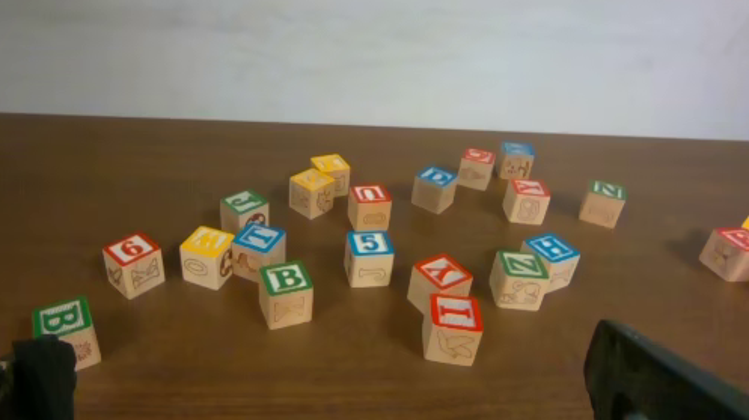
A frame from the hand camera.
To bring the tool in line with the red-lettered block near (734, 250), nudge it right.
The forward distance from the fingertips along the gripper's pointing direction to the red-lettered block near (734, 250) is 25 cm.
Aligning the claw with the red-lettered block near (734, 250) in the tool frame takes 33 cm right and 14 cm down.
